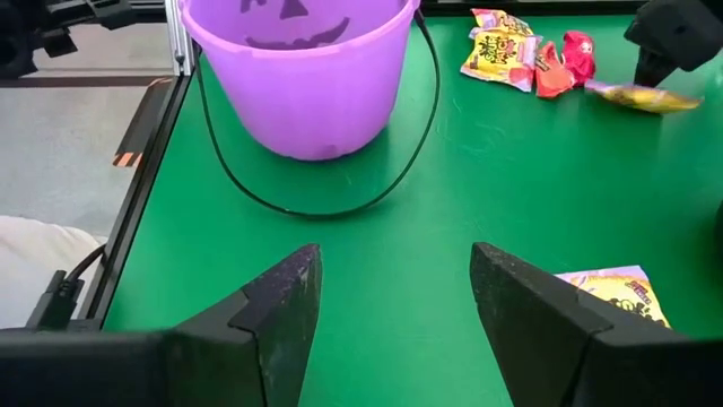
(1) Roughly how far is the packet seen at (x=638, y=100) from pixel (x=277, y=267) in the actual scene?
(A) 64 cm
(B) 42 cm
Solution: (B) 42 cm
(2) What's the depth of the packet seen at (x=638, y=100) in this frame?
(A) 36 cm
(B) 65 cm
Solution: (A) 36 cm
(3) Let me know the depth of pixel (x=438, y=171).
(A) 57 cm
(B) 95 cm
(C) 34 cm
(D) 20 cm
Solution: (C) 34 cm
